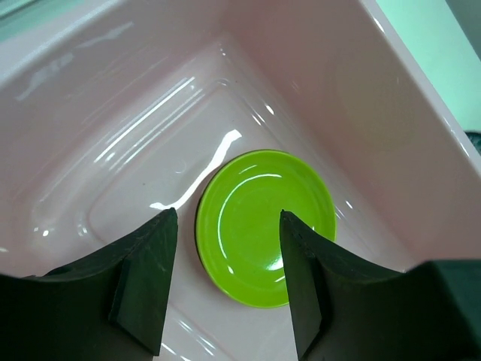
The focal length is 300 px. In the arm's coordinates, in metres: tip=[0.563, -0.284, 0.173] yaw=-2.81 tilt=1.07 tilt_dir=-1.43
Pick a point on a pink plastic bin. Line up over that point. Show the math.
Pink plastic bin: at (391, 113)
Going straight down, the gripper lands at: (186, 224)
Error right in the image ~ 0.159 m
Error up in the image ~ 0.092 m
Image right, in the arm's axes = (cos(yaw), sin(yaw)) = (cos(-2.81), sin(-2.81)) = (-0.946, -0.326)
Image up, in the arm's axes = (-sin(yaw), cos(yaw)) = (0.326, -0.946)
Move = error right * image right + error up * image up = 0.159 * (-0.946, -0.326) + 0.092 * (0.326, -0.946) = (-0.120, -0.139) m
Goal = tip + move = (0.563, -0.284) + (-0.120, -0.139) = (0.443, -0.423) m
Length of the move = sqrt((-0.120)**2 + (-0.139)**2) = 0.184 m
Already lined up (within 0.02 m)? 0.184 >= 0.02, so no
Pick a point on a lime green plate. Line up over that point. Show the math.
Lime green plate: at (263, 226)
Going straight down, the gripper lands at: (186, 224)
Error right in the image ~ 0.077 m
Error up in the image ~ -0.002 m
Image right, in the arm's axes = (cos(yaw), sin(yaw)) = (cos(-2.81), sin(-2.81)) = (-0.946, -0.326)
Image up, in the arm's axes = (-sin(yaw), cos(yaw)) = (0.326, -0.946)
Move = error right * image right + error up * image up = 0.077 * (-0.946, -0.326) + (-0.002) * (0.326, -0.946) = (-0.073, -0.023) m
Goal = tip + move = (0.563, -0.284) + (-0.073, -0.023) = (0.490, -0.307) m
Length of the move = sqrt((-0.073)**2 + (-0.023)**2) = 0.077 m
Already lined up (within 0.02 m)? 0.077 >= 0.02, so no
